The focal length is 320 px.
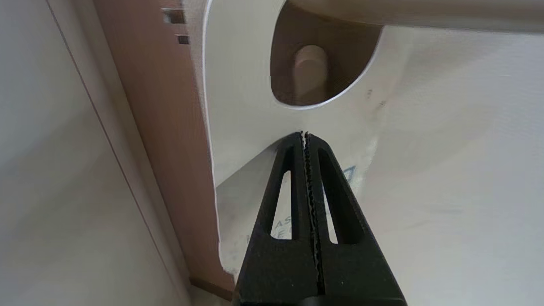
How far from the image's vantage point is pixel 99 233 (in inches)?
22.83

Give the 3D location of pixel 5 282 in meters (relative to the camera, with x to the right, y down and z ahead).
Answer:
(-0.373, 0.182, 0.436)

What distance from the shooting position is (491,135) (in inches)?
6.99

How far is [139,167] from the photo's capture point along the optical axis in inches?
25.44

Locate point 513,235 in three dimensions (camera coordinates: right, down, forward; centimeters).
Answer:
(16.5, 5.6, 21.4)

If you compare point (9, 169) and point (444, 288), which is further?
point (9, 169)

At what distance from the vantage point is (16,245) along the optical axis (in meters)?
0.442

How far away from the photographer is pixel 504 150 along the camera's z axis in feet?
0.589

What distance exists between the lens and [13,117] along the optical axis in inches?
15.55

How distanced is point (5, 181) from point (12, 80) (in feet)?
0.434

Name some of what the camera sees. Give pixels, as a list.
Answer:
- door handle [425,5]
- sign [241,95]

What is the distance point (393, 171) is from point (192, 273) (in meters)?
0.960

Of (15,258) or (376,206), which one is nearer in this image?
(376,206)

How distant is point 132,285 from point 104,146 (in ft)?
1.101

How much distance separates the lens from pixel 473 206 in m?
0.213

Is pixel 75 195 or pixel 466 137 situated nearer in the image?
pixel 466 137

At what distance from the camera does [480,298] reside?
27.5 centimetres

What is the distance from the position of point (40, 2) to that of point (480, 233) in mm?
524
